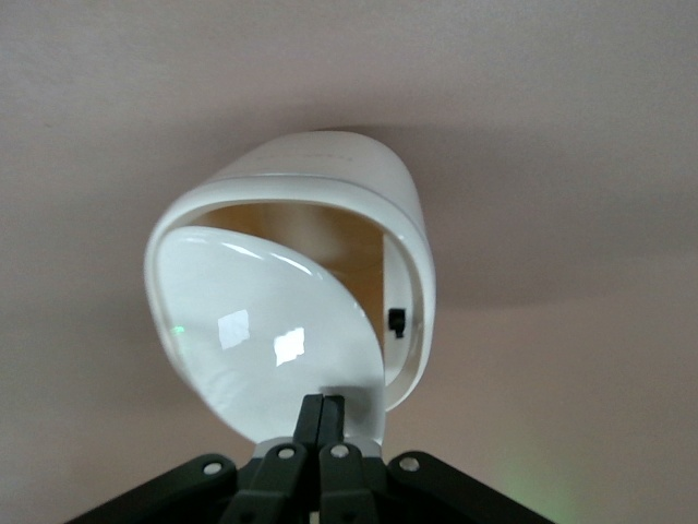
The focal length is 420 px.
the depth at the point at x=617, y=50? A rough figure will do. 24 centimeters
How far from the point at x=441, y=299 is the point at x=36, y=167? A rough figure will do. 33 centimeters
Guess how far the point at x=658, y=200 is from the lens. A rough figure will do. 28 centimeters
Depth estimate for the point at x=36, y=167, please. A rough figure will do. 32 centimeters
